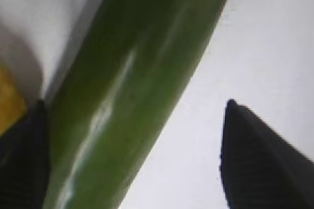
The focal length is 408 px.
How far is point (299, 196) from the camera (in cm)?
7.4
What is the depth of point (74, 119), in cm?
15.5
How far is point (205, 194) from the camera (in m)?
0.214
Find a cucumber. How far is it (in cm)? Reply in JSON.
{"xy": [137, 73], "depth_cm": 14.8}
